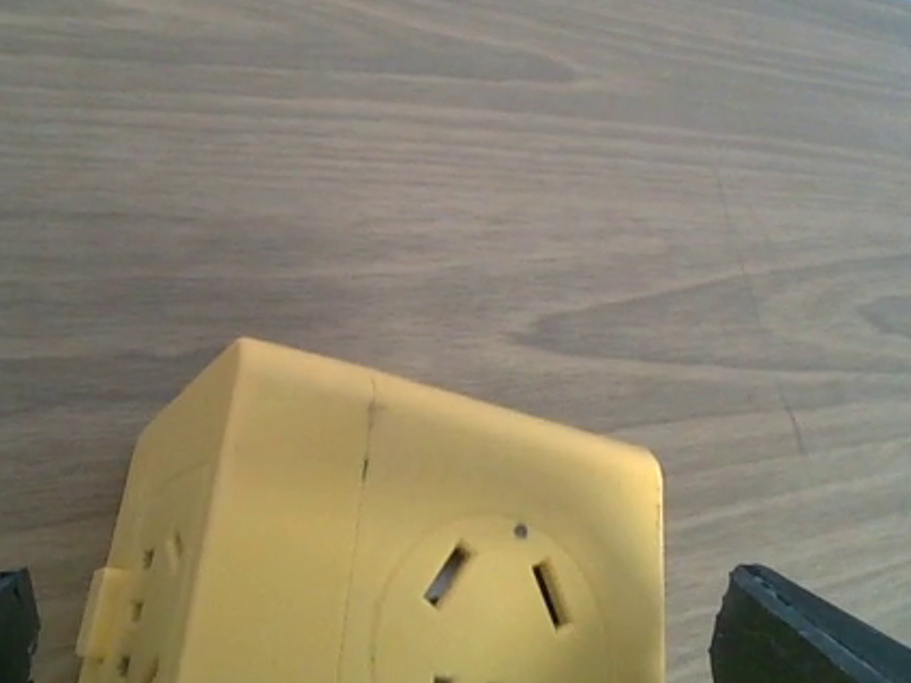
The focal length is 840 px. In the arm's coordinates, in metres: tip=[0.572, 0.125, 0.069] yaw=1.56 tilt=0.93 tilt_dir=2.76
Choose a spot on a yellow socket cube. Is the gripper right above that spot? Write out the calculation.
Yellow socket cube: pixel (391, 532)
Where the gripper would land: (372, 624)
Gap right in the image ≈ -0.002 m
Gap up in the image ≈ 0.009 m
Image right, in the arm's axes = (cos(yaw), sin(yaw)) = (cos(1.56), sin(1.56)) = (0.011, 1.000)
Image up, in the arm's axes = (-sin(yaw), cos(yaw)) = (-1.000, 0.011)
Move = gap right · image right + gap up · image up = -0.002 · (0.011, 1.000) + 0.009 · (-1.000, 0.011) = (-0.009, -0.002) m
New position = tip + move = (0.572, 0.125) + (-0.009, -0.002) = (0.563, 0.123) m
Length of the move = √((-0.009)² + (-0.002)²) = 0.009 m
Lined up (within 0.02 m)? 0.009 < 0.02, so yes
